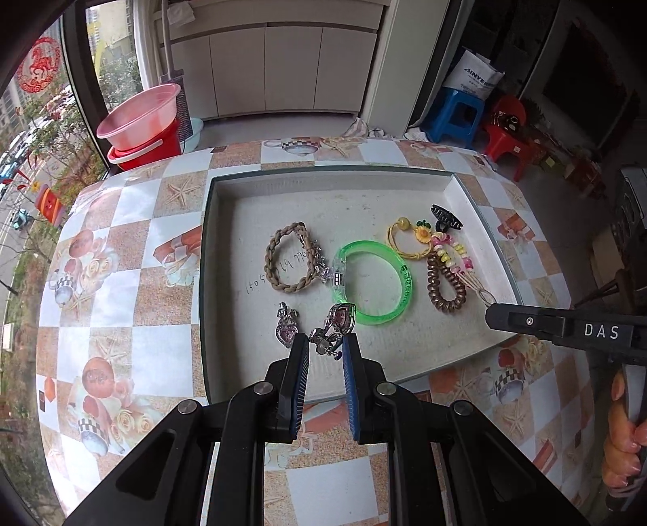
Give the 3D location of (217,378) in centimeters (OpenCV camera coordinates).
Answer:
(-7.9, 7.4, 15.8)

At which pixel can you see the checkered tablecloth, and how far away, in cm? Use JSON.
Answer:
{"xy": [134, 259], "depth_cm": 20.8}

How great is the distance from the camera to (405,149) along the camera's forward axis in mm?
327

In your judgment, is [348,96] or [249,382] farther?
[348,96]

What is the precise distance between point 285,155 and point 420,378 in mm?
288

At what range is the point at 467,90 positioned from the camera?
101.1cm

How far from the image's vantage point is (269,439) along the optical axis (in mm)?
62

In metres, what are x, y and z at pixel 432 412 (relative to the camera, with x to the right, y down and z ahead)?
(0.033, 0.042, 0.065)

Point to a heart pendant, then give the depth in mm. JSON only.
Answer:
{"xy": [342, 318], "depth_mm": 132}

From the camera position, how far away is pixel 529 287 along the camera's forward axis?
0.251 meters

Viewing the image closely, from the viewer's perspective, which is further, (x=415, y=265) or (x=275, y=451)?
(x=415, y=265)

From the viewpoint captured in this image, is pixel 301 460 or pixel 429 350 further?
pixel 429 350

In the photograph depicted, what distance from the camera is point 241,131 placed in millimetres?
1208

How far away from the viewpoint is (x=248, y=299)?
0.658 ft

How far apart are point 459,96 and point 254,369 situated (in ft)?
5.571

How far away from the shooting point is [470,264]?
24.0 centimetres

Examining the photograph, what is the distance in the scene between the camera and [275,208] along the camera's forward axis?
9.75 inches

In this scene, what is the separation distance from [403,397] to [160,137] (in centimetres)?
106.1

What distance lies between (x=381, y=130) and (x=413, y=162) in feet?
4.018
